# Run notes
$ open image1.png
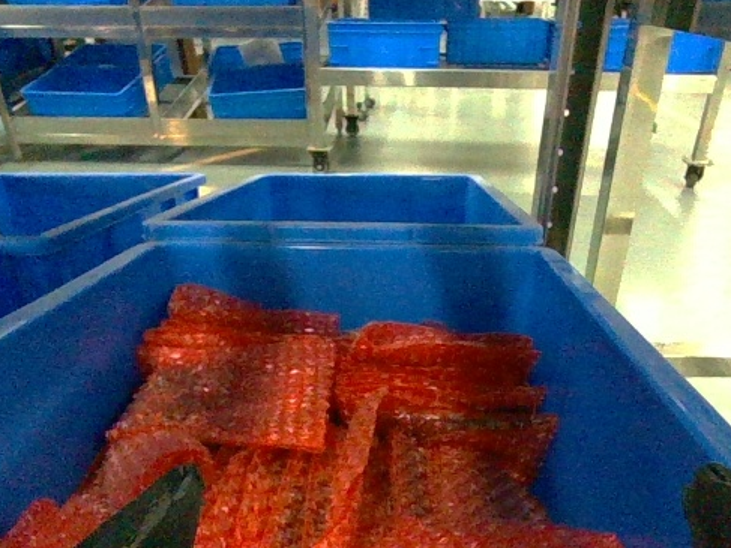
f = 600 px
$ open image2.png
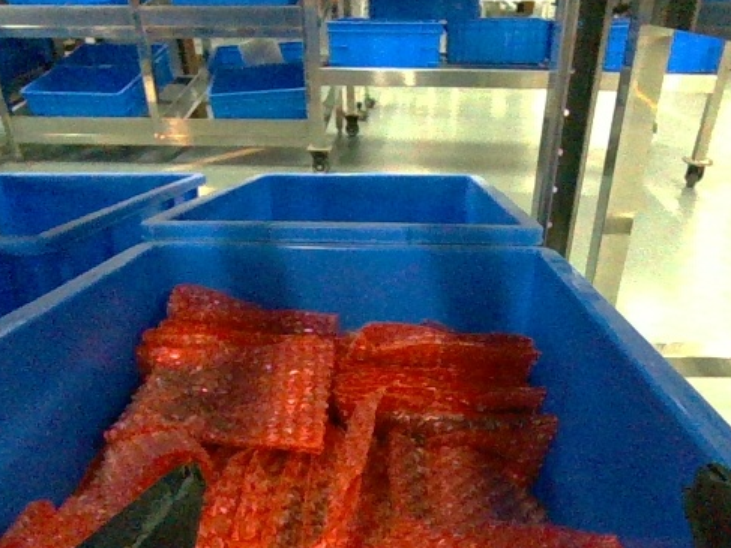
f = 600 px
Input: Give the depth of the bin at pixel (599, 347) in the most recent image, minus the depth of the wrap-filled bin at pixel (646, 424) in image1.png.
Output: 2.6 inches
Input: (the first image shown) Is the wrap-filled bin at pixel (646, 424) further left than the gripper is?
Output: no
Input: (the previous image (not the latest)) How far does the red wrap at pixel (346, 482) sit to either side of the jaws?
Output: left by 1.3 inches
